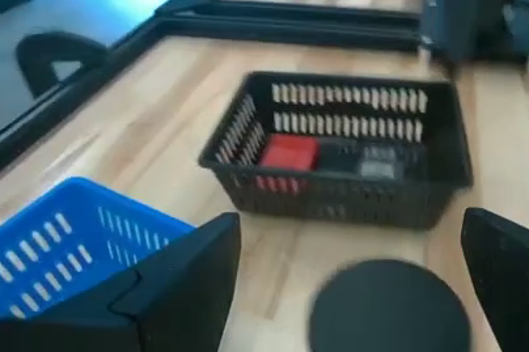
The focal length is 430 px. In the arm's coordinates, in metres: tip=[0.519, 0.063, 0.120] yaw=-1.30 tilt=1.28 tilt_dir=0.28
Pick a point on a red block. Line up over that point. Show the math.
Red block: pixel (287, 155)
Where the gripper would land: (356, 292)
Error right in the picture ≈ -0.037 m
Error up in the picture ≈ 0.169 m
Picture right, in the arm's axes = (cos(yaw), sin(yaw)) = (cos(-1.30), sin(-1.30)) = (0.267, -0.964)
Picture up, in the arm's axes = (-sin(yaw), cos(yaw)) = (0.964, 0.267)
Move = error right × picture right + error up × picture up = -0.037 × (0.267, -0.964) + 0.169 × (0.964, 0.267) = (0.153, 0.081) m
New position = tip + move = (0.519, 0.063) + (0.153, 0.081) = (0.672, 0.144) m
Distance to move = √(0.153² + 0.081²) = 0.173 m
Already lined up (within 0.02 m)? 0.173 ≥ 0.02, so no
